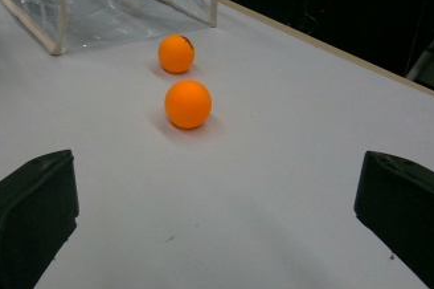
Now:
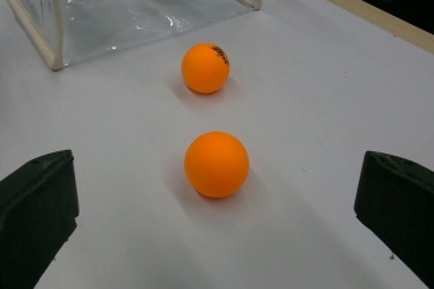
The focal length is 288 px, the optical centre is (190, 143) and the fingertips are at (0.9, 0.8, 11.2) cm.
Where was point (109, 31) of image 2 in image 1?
[97, 32]
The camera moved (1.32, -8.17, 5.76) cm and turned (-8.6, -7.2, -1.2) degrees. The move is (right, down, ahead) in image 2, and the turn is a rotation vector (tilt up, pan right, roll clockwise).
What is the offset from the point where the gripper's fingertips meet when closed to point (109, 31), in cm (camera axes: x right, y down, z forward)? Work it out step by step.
Match in image 1: (97, 32)
Lens distortion: small
With the camera's turn undone = (97, 32) rotated by (8.6, 7.2, 1.2) degrees = (133, -18)
Disparity in y = -18 − 31 = -49 px
Pixels from centre = -18 − 143 = -161 px
Depth = (focal length × move down − pixels from centre × move ahead) / disparity = (288 × (-8.17) − (-161) × 5.76) / (-49) = (-2352.96 − (-927.36)) / (-49) = -1425.6 / (-49) = 29.1 cm
Right of the camera ≈ -8.3 cm
Down from the camera ≈ -11.4 cm
From the fingertips = (right, down, depth) − fingertips = (-8.3, -11.4, 29.1) − (0.9, 0.8, 11.2) = (-9.2, -12.2, 17.9) cm
If I closed now, would that point be between the fingertips? no
